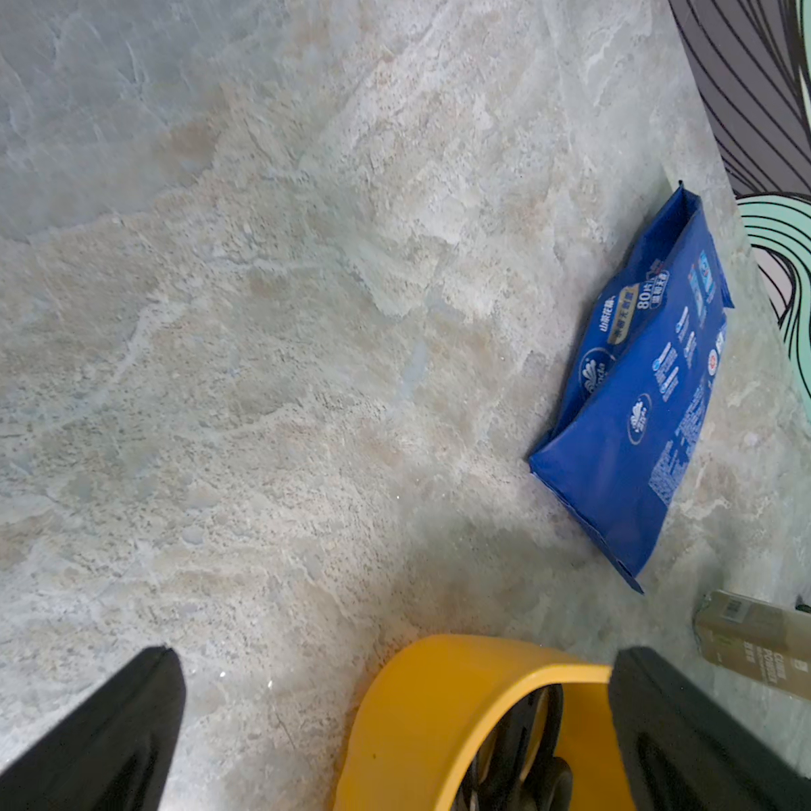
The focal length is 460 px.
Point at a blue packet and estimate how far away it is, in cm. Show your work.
Position in the image: (609, 460)
Edge pixels: (584, 528), (701, 208)
Size in the image = √((701 − 584)² + (528 − 208)²) = 341 px
Real size ≈ 20.2 cm
Distance from the camera = focal length × real size / size in the image = 460 × 20.2 / 341 = 27.2 cm
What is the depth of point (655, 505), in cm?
27.4
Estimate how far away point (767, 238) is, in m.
0.446
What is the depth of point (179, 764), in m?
0.151
